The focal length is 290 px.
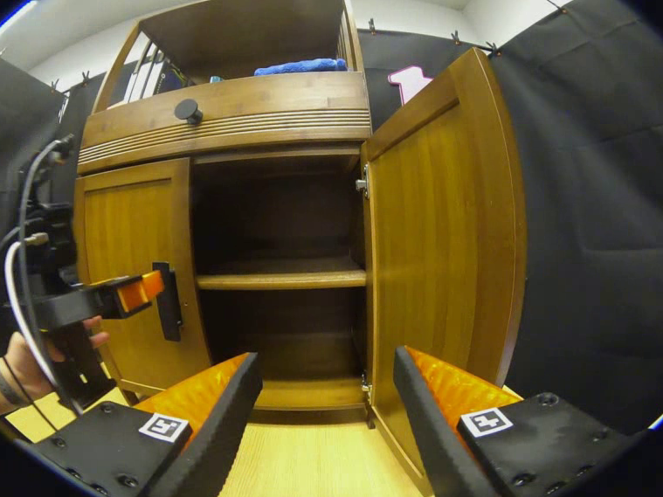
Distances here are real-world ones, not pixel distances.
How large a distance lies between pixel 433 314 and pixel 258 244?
2.159 ft

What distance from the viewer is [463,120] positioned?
0.160 m

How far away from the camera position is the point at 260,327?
0.838m

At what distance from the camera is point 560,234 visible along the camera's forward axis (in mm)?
745

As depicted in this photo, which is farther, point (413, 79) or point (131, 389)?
point (413, 79)

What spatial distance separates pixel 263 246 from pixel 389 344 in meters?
0.549

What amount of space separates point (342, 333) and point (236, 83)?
81.2 cm

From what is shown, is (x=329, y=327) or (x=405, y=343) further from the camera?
(x=329, y=327)

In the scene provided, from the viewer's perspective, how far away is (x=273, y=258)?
0.719 meters

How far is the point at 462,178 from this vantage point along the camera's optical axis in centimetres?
17.9

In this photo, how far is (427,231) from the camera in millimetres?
247

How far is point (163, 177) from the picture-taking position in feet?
1.323

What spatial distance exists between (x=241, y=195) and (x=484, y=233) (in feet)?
2.467

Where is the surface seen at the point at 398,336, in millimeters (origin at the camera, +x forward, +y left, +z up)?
(336, -87, -129)

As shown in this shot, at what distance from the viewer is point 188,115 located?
0.359 meters

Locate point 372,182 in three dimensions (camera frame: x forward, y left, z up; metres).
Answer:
(0.410, -0.063, 0.112)

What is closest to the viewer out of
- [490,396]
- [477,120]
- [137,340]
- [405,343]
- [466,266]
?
[490,396]

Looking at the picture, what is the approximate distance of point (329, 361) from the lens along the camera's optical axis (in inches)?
26.90

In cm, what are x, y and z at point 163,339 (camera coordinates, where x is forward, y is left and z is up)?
(43.4, 31.3, -19.9)

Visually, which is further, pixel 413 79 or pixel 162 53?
pixel 413 79

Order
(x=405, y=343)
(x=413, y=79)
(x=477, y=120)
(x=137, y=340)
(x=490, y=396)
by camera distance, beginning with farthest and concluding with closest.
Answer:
(x=413, y=79), (x=137, y=340), (x=405, y=343), (x=477, y=120), (x=490, y=396)

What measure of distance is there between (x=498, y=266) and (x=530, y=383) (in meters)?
1.093

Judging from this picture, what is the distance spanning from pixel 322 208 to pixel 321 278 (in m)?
0.385
